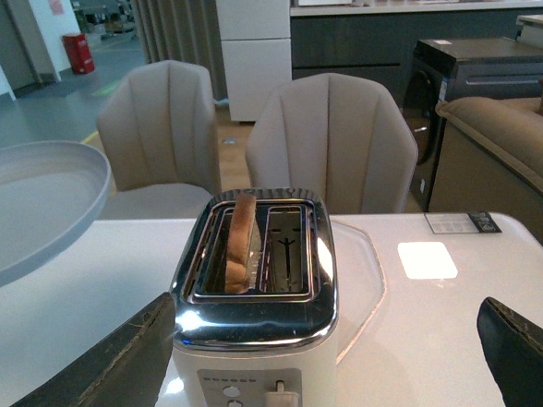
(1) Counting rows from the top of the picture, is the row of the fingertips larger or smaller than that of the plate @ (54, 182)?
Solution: The row number is larger for the fingertips.
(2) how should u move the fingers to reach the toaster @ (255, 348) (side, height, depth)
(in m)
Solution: Looks like 0.038 meters left, 0.148 meters down and 0.116 meters forward.
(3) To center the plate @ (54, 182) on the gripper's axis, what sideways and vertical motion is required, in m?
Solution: To center the plate @ (54, 182) on the tool axis, the gripper moves 0.263 meters left and 0.083 meters down.
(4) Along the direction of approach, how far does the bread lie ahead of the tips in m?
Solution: It's 0.214 meters.
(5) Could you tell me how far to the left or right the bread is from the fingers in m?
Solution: Roughly 0.057 meters left.
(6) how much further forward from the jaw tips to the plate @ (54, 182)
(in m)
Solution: That'd be 0.278 meters.
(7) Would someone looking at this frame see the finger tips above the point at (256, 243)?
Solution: No.
